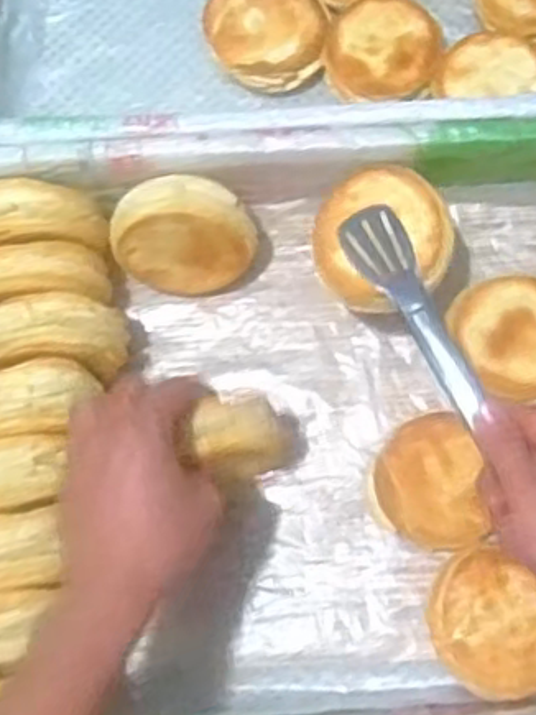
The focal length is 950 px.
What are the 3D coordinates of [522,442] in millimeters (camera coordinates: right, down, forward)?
(156, 52, 578)

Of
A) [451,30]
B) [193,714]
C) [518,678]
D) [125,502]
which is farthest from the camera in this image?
[451,30]

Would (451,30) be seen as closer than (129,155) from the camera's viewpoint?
No

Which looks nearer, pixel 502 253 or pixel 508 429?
pixel 508 429

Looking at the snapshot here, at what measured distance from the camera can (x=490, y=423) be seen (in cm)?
59.0

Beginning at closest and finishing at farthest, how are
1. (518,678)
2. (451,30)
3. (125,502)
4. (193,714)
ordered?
1. (125,502)
2. (518,678)
3. (193,714)
4. (451,30)

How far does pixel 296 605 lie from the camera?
720 mm

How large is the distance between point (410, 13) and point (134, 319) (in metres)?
0.337

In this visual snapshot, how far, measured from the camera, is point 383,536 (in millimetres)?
721

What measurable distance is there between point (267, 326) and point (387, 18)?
27.5 centimetres

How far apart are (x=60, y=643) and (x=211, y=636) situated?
21.6cm

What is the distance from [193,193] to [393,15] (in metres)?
0.238

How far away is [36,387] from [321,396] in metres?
0.210

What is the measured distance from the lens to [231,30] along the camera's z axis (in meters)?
0.776

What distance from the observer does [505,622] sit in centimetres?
65.8

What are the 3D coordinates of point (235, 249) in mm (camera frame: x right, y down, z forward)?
(-24, -82, 716)

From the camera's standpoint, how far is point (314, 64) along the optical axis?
0.781 meters

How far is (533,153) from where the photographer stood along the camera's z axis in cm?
67.5

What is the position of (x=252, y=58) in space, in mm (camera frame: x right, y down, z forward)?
(-14, -247, 767)

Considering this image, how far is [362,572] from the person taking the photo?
716 mm

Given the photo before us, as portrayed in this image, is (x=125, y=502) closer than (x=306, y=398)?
Yes

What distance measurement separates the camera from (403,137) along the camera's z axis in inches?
25.89

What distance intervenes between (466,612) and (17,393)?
33.9cm
